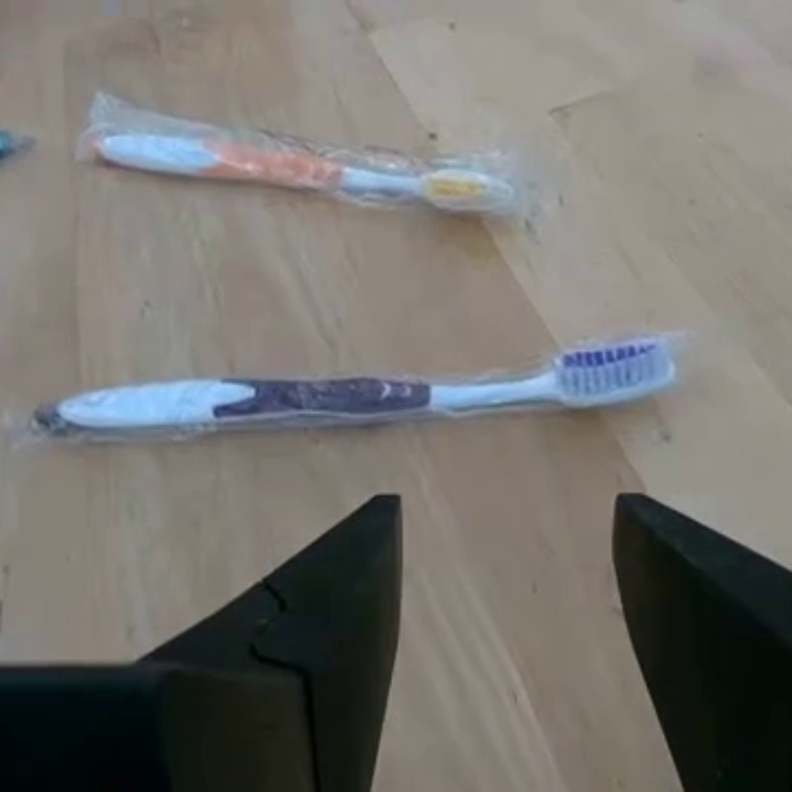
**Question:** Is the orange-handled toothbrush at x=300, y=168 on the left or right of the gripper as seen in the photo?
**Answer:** left

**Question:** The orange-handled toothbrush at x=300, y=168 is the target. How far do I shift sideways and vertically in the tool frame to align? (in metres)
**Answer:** left 0.062 m, up 0.044 m

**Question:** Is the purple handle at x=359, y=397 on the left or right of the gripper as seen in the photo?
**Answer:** left

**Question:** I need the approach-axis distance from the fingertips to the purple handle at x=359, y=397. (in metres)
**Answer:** 0.088 m

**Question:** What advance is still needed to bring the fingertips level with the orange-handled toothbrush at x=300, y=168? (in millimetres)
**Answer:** 177 mm

